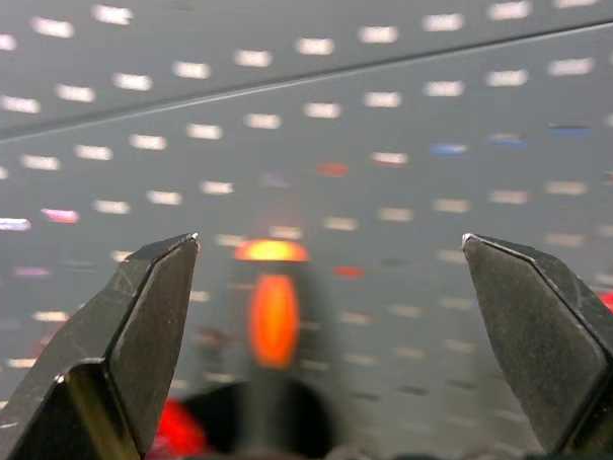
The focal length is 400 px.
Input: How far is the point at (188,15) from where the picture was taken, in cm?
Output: 15.2 centimeters
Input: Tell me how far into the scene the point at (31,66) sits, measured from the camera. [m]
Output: 0.158 meters
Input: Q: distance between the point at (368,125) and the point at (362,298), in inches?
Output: 3.2 inches
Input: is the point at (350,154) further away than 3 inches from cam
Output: yes
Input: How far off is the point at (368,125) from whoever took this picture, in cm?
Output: 16.5 centimeters
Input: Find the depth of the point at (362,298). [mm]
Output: 192 millimeters
